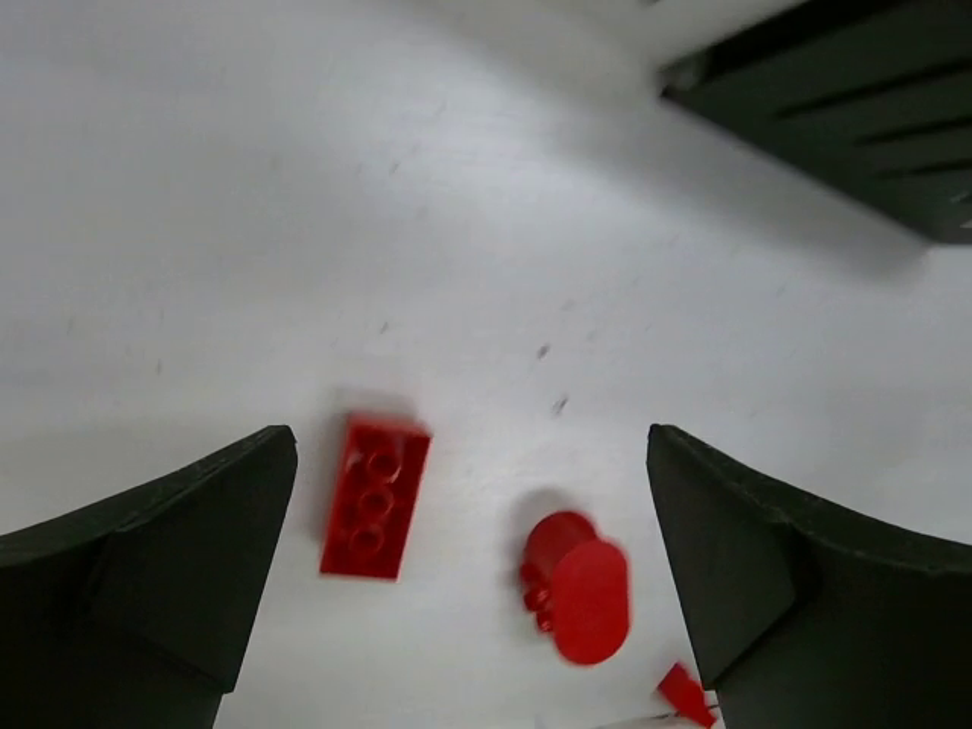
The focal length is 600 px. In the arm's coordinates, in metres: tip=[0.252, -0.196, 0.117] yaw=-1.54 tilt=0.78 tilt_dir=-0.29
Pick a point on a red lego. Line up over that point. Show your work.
Red lego: at (383, 462)
Where the gripper would land: (401, 375)
Error right in the image ~ -0.011 m
Error up in the image ~ -0.032 m
Image right, in the arm's axes = (cos(yaw), sin(yaw)) = (cos(-1.54), sin(-1.54)) = (0.031, -1.000)
Image up, in the arm's axes = (-sin(yaw), cos(yaw)) = (1.000, 0.031)
Move = error right * image right + error up * image up = -0.011 * (0.031, -1.000) + (-0.032) * (1.000, 0.031) = (-0.032, 0.010) m
Target = tip + move = (0.252, -0.196) + (-0.032, 0.010) = (0.220, -0.186) m
Distance to move = sqrt((-0.032)**2 + 0.010**2) = 0.034 m
Lined up to begin with (within 0.02 m)? 0.034 >= 0.02, so no
